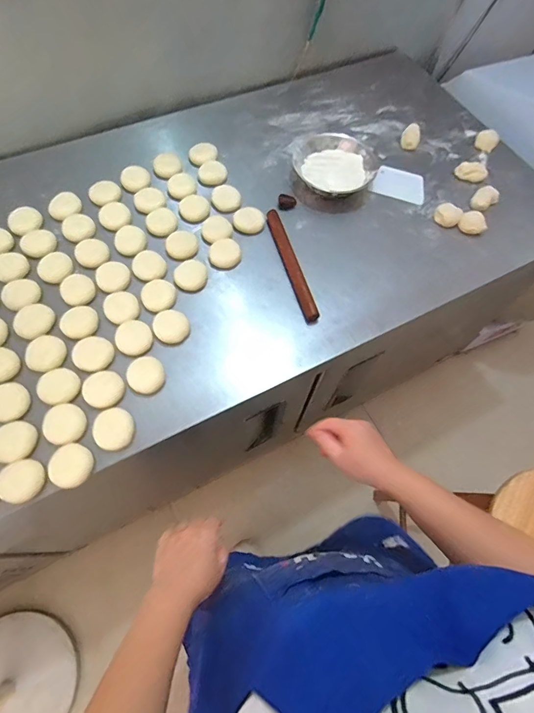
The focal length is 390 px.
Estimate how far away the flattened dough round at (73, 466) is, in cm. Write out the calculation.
Endpoints: (47, 466), (94, 466)
Actual size ≈ 7.4 cm
Size in pixels = 94 - 47 = 47 px
Distance = focal length · actual size / size in pixels = 390 · 7.4 / 47 = 61.4 cm
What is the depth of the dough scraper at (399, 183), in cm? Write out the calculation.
Endpoints: (369, 184), (424, 200)
Actual size ≈ 13.6 cm
Size in pixels = √((424 - 369)² + (200 - 184)²) = 57 px
Distance = focal length · actual size / size in pixels = 390 · 13.6 / 57 = 93.1 cm
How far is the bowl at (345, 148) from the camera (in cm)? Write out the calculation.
Endpoints: (292, 165), (379, 165)
Actual size ≈ 20.6 cm
Size in pixels = 379 - 292 = 87 px
Distance = focal length · actual size / size in pixels = 390 · 20.6 / 87 = 92.3 cm
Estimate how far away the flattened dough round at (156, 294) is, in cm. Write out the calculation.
Endpoints: (140, 296), (176, 296)
Actual size ≈ 7.0 cm
Size in pixels = 176 - 140 = 36 px
Distance = focal length · actual size / size in pixels = 390 · 7.0 / 36 = 75.8 cm
